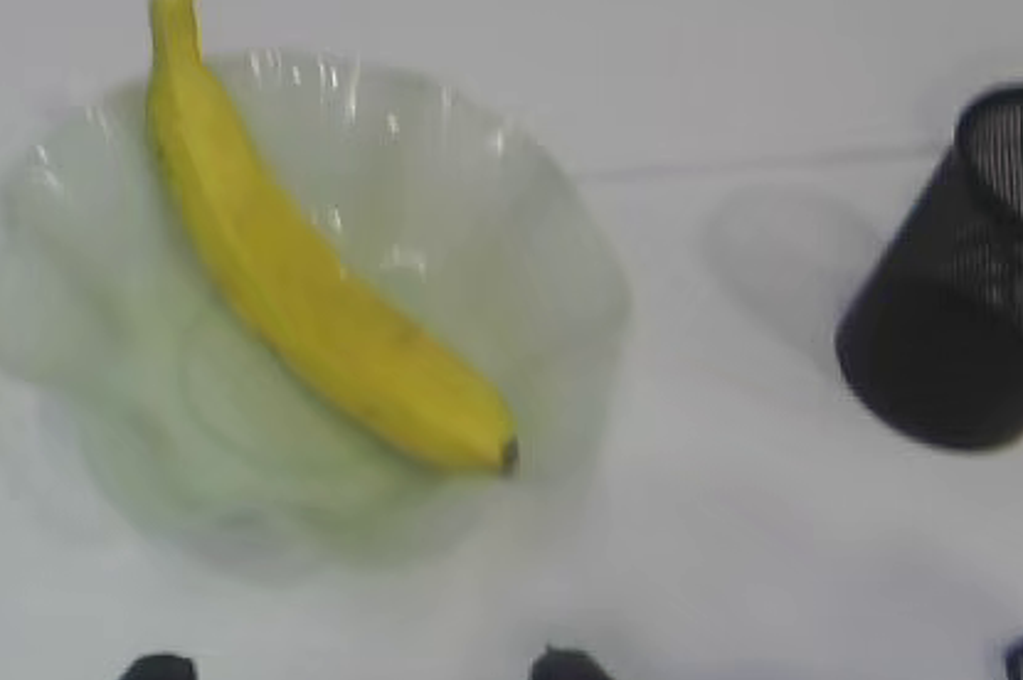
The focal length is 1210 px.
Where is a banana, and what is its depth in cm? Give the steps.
Pixel: (336, 336)
Edge pixels: (153, 68), (454, 468)
Apparent span = sqrt((454 - 153)**2 + (468 - 68)**2) = 501 px
True span ~ 17.6 cm
Depth = focal length * true span / apparent span = 1210 * 17.6 / 501 = 42.5 cm
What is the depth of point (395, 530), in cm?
41.0
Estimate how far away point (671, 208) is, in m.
0.52
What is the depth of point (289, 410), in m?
0.43
